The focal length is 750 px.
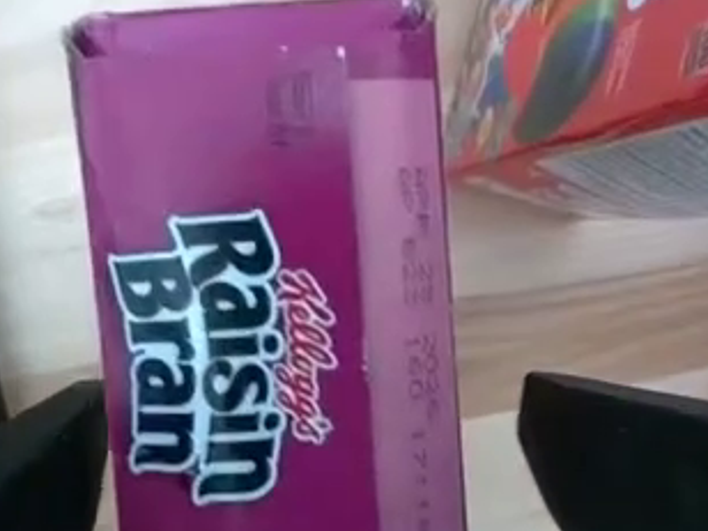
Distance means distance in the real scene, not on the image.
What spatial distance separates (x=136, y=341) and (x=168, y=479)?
15 mm

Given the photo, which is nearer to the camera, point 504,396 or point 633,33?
point 633,33

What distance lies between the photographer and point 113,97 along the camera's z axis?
75 mm

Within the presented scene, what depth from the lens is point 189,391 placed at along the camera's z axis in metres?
0.08

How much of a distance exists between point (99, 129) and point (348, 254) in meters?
0.03

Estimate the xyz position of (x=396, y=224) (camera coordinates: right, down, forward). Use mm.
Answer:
(4, -4, 79)

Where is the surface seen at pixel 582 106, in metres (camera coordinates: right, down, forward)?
(0.035, -0.025, 0.123)

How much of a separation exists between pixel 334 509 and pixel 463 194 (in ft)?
0.46

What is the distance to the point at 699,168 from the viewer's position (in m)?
0.12

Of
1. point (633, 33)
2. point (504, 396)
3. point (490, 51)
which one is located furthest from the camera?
point (504, 396)

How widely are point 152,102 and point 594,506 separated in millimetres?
69

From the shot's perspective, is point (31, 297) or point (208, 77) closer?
point (208, 77)

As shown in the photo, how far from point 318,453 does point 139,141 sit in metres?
0.04

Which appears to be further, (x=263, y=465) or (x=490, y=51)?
(x=490, y=51)

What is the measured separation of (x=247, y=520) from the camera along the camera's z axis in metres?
0.08

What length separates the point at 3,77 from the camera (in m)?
0.19

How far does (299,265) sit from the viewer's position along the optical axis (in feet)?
0.25

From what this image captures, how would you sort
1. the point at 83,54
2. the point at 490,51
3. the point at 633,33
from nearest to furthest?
the point at 83,54 < the point at 633,33 < the point at 490,51

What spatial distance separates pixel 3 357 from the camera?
0.19 meters

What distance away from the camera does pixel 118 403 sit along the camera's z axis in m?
0.08

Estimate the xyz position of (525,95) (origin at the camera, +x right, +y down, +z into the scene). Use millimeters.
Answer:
(32, -32, 149)

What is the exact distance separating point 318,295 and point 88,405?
0.04 metres

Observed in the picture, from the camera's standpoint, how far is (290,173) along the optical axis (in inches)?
3.01
